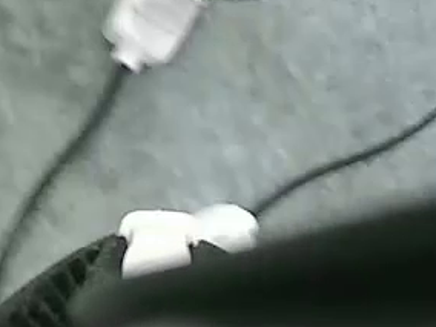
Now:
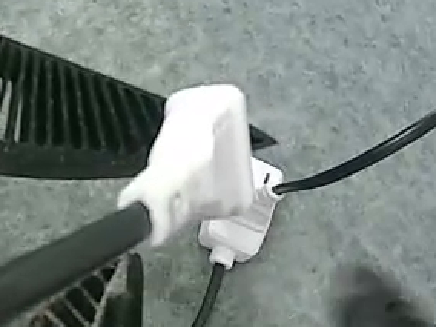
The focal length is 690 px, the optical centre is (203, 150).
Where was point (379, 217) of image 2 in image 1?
[310, 36]
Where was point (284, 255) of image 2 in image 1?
[198, 63]
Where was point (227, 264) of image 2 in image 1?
[132, 68]
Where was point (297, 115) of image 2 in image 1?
out of view
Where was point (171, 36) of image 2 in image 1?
out of view
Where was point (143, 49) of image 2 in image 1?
out of view
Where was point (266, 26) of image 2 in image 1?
out of view
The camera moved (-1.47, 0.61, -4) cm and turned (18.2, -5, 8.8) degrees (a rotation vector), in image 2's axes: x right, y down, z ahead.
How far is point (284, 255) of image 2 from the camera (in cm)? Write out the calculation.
In image 1: (198, 63)
Lens distortion: small
With the camera's turn undone = (198, 63) rotated by (-18.2, 5, -8.8) degrees = (263, 281)
Shift in y = 281 - 255 = 26 px
Pixels from centre = 281 - 150 = 131 px
Depth = (focal length * move down - pixels from centre * move ahead) / shift = (690 * 0.61 - 131 * (-4)) / 26 = (420.9 - (-524)) / 26 = 944.9 / 26 = 36.3 cm
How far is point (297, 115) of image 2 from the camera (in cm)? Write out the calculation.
In image 1: out of view, so can't triangulate
Estimated depth ~ 40.3 cm
